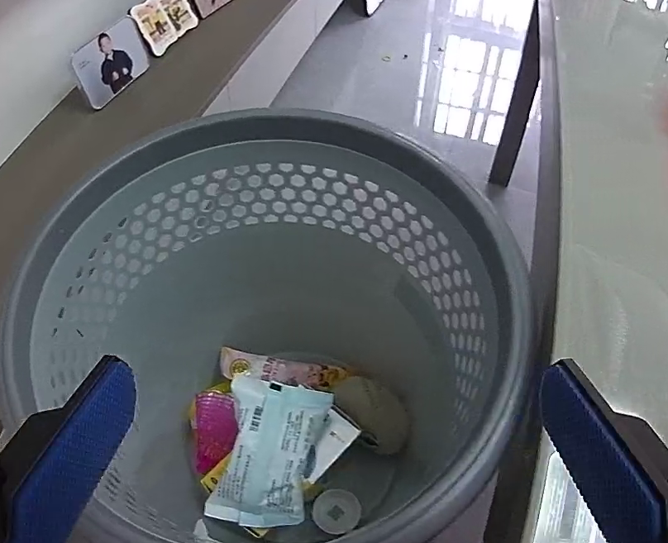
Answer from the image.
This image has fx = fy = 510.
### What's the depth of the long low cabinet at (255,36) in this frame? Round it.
Approximately 98 centimetres.

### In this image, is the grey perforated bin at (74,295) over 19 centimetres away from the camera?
Yes.

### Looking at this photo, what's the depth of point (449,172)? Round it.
Approximately 26 centimetres.

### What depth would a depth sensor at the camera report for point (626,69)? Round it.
Approximately 31 centimetres.

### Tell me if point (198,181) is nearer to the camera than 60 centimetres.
Yes.

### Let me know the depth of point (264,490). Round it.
Approximately 33 centimetres.

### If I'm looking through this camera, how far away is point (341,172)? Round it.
Approximately 32 centimetres.

